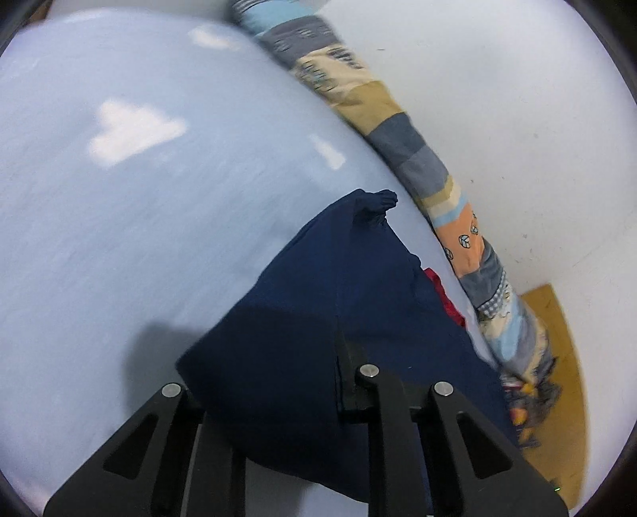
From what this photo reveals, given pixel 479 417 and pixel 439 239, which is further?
pixel 439 239

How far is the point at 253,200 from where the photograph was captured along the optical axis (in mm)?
191

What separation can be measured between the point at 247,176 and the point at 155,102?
0.124 meters

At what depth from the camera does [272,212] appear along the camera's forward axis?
201mm

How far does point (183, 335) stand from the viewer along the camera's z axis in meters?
0.110

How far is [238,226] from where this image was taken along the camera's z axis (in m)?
0.169

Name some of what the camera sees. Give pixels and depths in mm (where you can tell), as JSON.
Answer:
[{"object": "bolster", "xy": [418, 158], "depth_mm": 518}, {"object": "garment", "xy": [358, 286]}, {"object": "wooden board", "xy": [557, 358]}, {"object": "gathered cuff", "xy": [376, 205]}, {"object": "wall", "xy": [497, 99]}, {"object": "bed", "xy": [119, 238], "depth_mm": 105}]

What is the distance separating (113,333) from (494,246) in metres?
1.433

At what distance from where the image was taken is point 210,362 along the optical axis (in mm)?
83

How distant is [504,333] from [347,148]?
76.1cm

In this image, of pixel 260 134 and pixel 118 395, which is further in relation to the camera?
pixel 260 134

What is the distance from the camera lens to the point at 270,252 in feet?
0.587

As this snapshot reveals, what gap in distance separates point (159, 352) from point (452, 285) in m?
0.625

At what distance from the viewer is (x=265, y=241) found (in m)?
0.181

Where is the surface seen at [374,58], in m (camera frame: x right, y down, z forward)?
(0.292, -0.864, 0.761)

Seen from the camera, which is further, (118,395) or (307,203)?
(307,203)

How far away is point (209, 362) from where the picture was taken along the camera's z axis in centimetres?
8.3

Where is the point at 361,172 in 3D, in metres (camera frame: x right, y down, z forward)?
(0.097, -0.156, 0.413)
